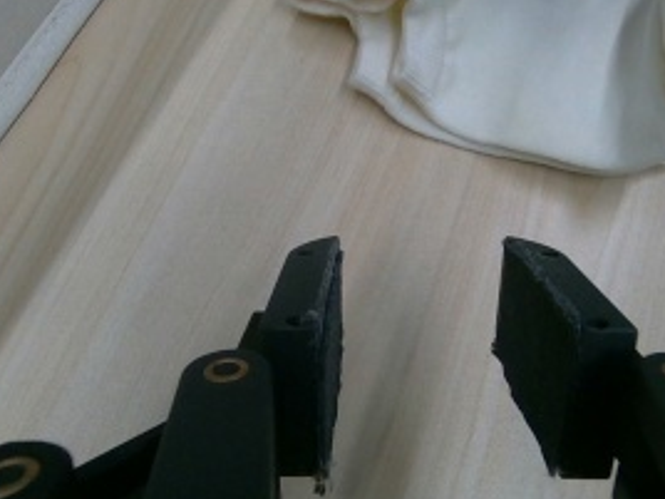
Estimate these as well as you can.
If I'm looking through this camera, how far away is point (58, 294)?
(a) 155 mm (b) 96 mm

a

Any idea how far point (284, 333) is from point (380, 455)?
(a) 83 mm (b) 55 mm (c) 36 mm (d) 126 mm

a

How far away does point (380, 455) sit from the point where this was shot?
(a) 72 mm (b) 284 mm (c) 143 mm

c

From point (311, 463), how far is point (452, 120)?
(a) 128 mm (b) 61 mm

a

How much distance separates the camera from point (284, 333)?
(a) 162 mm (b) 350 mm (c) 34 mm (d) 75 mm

d

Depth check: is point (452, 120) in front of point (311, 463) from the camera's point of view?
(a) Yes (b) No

b

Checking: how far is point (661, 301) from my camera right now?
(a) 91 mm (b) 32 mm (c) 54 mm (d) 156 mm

d

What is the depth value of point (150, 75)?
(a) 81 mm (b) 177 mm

b

